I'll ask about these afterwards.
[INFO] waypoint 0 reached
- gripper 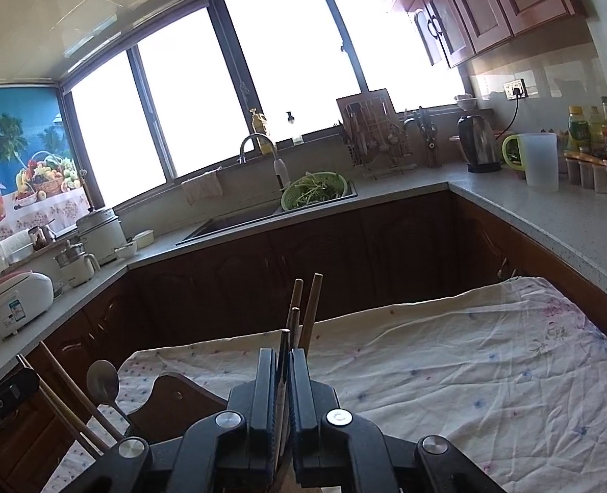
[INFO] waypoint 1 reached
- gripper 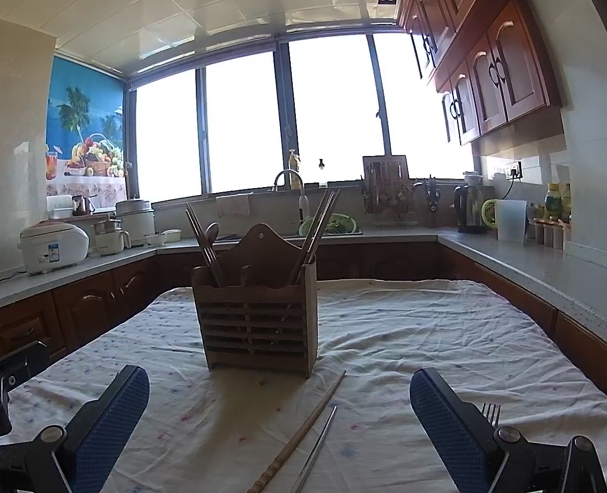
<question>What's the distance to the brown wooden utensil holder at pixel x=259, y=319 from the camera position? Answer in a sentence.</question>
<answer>The distance between the camera and the brown wooden utensil holder at pixel x=259, y=319 comes out to 0.368 metres.</answer>
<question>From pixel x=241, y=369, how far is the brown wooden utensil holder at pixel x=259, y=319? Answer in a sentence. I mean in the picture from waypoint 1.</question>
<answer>The Euclidean distance from pixel x=241, y=369 to the brown wooden utensil holder at pixel x=259, y=319 measures 0.080 metres.</answer>
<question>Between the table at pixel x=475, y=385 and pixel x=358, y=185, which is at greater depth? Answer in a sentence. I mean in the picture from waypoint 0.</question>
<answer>From the camera's viewpoint, the farther of the table at pixel x=475, y=385 and pixel x=358, y=185 is pixel x=358, y=185.</answer>
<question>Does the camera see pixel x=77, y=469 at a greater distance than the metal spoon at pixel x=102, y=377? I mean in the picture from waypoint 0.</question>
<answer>Yes</answer>
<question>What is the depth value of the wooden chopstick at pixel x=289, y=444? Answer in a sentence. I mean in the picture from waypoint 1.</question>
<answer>The estimated depth of the wooden chopstick at pixel x=289, y=444 from the camera is 0.238 metres.</answer>
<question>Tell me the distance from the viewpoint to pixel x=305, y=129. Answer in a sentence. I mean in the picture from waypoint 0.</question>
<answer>The distance between the camera and pixel x=305, y=129 comes out to 1.737 metres.</answer>
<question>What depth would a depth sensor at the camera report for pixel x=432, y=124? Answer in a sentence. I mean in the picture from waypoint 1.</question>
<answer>The camera is separated from pixel x=432, y=124 by 1.957 metres.</answer>
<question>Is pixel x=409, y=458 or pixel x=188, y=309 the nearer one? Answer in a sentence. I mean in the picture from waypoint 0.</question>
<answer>Pixel x=409, y=458 and pixel x=188, y=309 differ in depth, and the closer of them is pixel x=409, y=458.</answer>
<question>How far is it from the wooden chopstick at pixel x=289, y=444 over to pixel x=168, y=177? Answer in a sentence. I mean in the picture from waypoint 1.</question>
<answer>The segment joining the wooden chopstick at pixel x=289, y=444 and pixel x=168, y=177 has a length of 2.454 metres.</answer>
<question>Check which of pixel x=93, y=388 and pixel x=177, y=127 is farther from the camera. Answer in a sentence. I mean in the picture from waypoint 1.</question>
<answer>Of the two, pixel x=93, y=388 and pixel x=177, y=127, the farther is pixel x=177, y=127.</answer>
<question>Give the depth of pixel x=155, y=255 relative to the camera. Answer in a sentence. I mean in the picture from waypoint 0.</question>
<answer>Along the camera's viewing axis, pixel x=155, y=255 is 1.289 metres out.</answer>
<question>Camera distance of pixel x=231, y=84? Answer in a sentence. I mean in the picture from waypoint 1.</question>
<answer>Pixel x=231, y=84 is at a depth of 2.165 metres.</answer>
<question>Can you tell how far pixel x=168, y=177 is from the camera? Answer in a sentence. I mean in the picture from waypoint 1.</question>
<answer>In camera coordinates, pixel x=168, y=177 has a depth of 2.322 metres.</answer>
